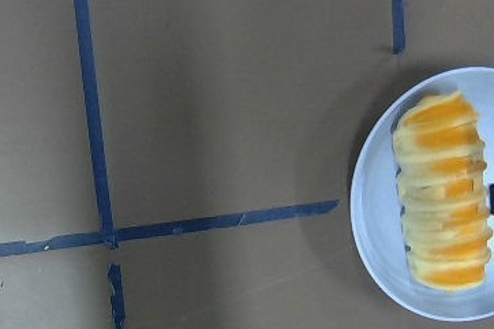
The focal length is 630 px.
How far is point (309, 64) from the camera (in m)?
0.490
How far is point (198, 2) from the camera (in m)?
0.471
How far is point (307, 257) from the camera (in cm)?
51.2
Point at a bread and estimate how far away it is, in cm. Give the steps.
Location: (441, 213)
Opposite edges: (433, 95), (453, 290)
Span in pixels = sqrt((453 - 433)^2 + (290 - 95)^2) = 196 px
True span ≈ 15.0 cm
Distance = focal length * true span / span in pixels = 630 * 15.0 / 196 = 48.2 cm
